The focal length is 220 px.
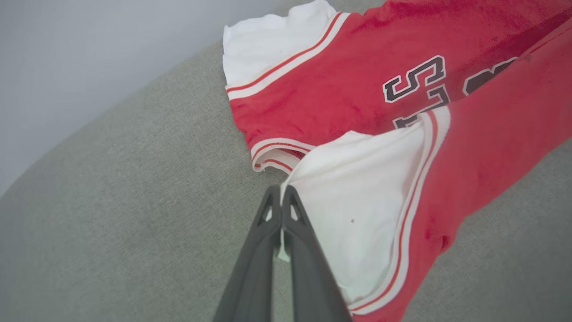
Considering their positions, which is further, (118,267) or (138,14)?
(138,14)

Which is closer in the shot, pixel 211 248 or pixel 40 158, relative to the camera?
pixel 211 248

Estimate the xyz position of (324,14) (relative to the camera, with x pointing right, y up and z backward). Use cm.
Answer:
(5.1, 17.4, -26.9)

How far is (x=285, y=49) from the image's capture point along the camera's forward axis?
9.73 inches

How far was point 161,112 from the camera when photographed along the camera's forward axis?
262 millimetres

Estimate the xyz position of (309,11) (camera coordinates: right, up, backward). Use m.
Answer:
(0.033, 0.184, -0.280)

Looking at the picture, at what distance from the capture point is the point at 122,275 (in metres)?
0.208

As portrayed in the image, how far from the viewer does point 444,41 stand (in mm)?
221

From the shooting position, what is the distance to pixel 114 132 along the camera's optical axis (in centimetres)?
26.6

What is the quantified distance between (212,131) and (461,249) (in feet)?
0.861

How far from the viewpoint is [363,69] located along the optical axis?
0.228 meters

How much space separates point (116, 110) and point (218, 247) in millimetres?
225

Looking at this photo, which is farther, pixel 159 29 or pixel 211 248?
pixel 159 29

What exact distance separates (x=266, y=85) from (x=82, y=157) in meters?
0.247

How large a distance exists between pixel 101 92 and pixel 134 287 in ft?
1.051

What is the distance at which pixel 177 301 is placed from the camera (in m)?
0.194

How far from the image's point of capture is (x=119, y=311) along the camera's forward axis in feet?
0.651
